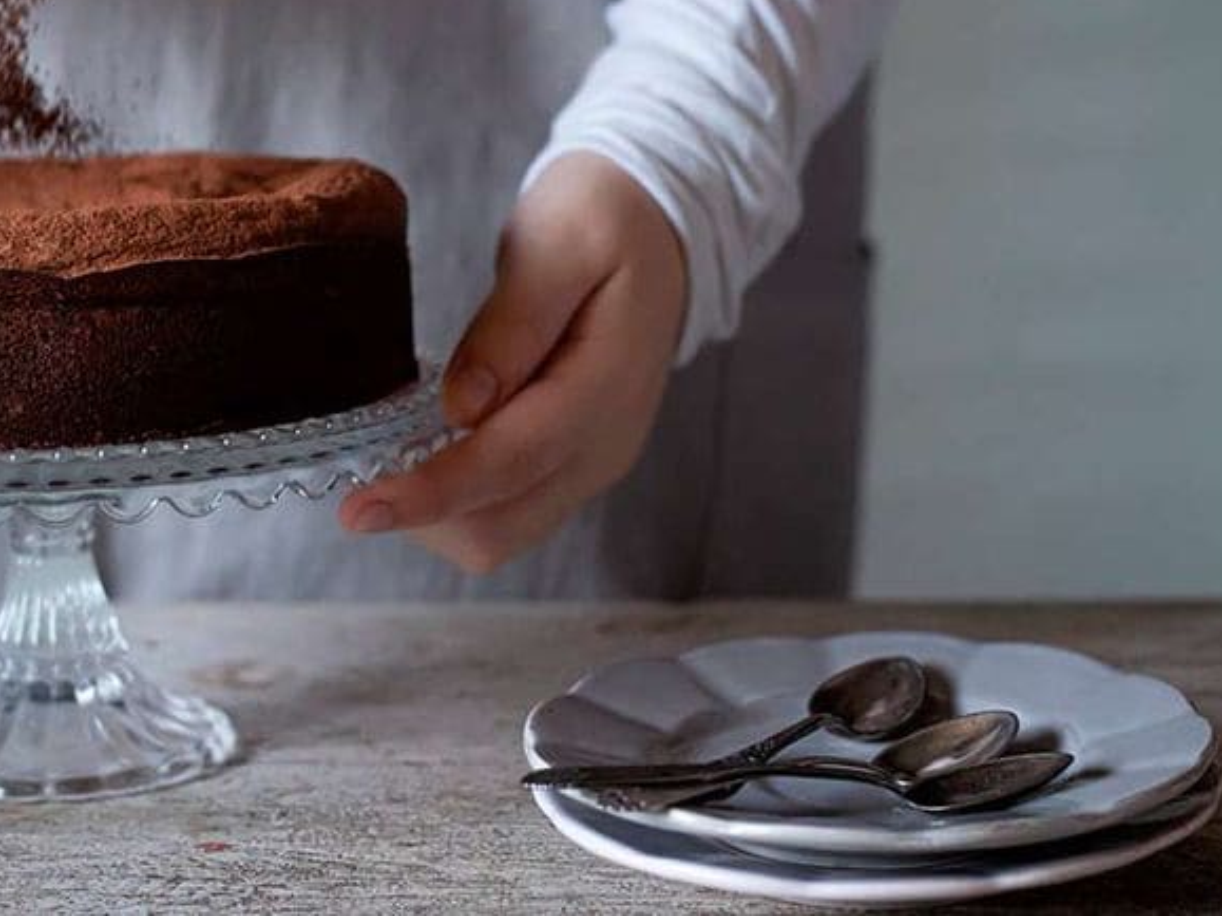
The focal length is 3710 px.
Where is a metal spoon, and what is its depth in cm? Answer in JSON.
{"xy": [914, 794], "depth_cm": 97.7}
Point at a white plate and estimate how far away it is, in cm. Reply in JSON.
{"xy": [849, 815], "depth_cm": 98.8}
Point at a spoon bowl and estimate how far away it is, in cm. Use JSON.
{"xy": [988, 784], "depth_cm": 97.7}
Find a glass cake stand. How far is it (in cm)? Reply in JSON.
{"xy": [51, 585], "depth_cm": 112.8}
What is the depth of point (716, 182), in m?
1.216
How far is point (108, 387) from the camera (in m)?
1.052
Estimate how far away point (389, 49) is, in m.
1.377
